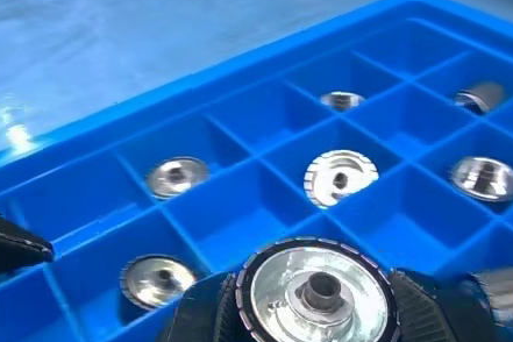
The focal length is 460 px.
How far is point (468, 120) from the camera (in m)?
0.24
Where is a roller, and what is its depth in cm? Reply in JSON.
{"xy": [314, 325], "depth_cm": 8.9}
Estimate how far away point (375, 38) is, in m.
0.30
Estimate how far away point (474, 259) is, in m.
0.20
